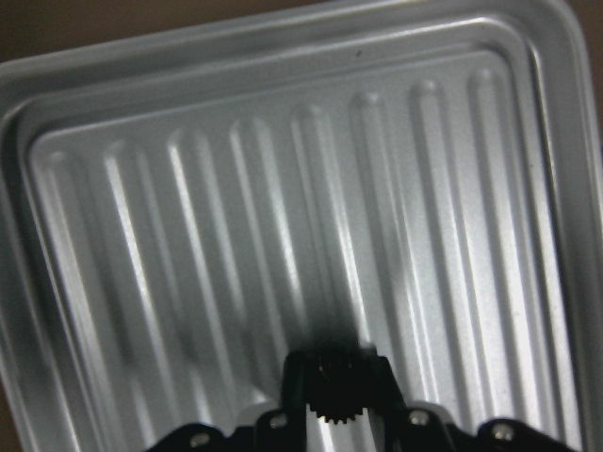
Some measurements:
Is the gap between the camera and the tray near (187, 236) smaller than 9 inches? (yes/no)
yes
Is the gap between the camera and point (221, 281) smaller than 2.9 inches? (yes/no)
no
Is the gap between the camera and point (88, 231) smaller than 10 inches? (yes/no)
yes
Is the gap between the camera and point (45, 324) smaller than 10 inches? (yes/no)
yes
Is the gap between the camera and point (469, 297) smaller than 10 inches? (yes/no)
yes
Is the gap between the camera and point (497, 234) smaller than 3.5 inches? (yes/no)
no
